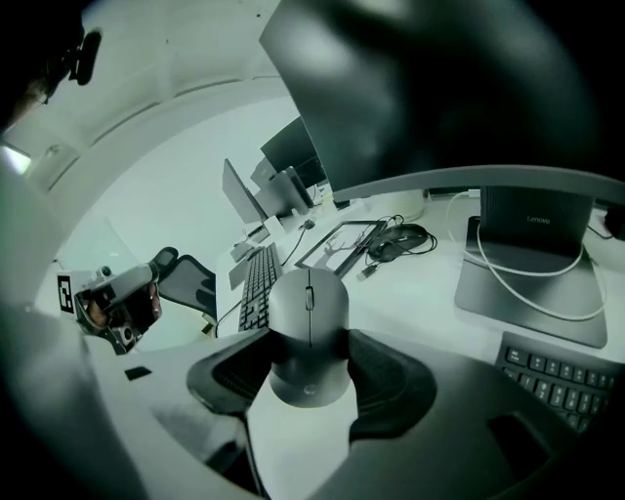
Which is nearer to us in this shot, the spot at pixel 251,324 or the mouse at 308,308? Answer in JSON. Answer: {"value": "mouse at 308,308"}
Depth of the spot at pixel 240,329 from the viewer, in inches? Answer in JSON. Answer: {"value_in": 10.1}
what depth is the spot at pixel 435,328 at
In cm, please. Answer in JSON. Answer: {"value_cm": 12.2}
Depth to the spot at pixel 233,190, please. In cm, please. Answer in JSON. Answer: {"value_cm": 71.8}
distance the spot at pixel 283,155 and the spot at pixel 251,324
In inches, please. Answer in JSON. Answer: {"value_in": 33.9}
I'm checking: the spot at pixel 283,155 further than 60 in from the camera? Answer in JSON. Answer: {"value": false}
